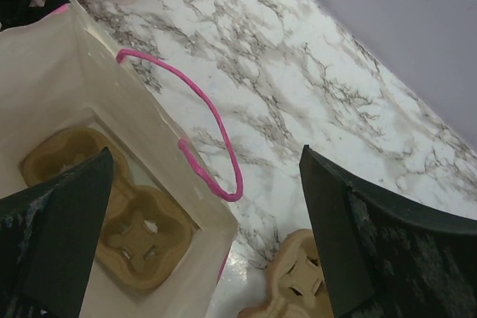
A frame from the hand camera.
the brown pulp cup carrier seen at <146, 233> distance (gripper tips) (centimetres):
31.8
the paper bag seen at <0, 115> separation from fingertips (centimetres):
21.9
